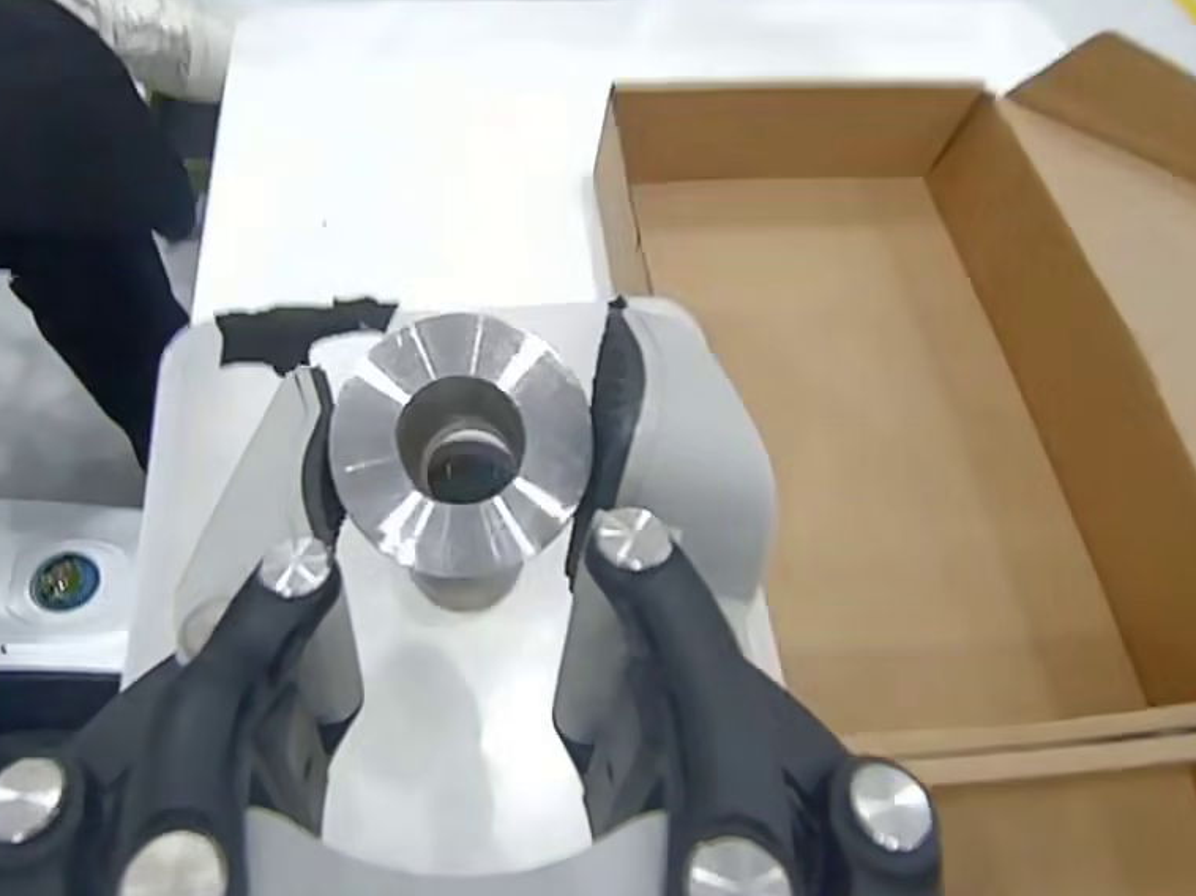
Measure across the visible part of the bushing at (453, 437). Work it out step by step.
Actual span ≈ 3.8 cm
Edges: (366, 353), (556, 536)
Span in the image = √((556 − 366)² + (536 − 353)²) = 264 px
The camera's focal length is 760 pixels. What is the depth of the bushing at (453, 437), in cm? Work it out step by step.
Depth = focal length × actual span ÷ span in the image = 760 × 3.8 ÷ 264 = 10.9 cm
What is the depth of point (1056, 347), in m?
0.352
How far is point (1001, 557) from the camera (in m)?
0.331
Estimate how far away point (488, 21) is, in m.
0.516
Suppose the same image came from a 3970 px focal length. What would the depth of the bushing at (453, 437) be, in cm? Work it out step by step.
Depth = focal length × actual span ÷ span in the image = 3970 × 3.8 ÷ 264 = 57.1 cm
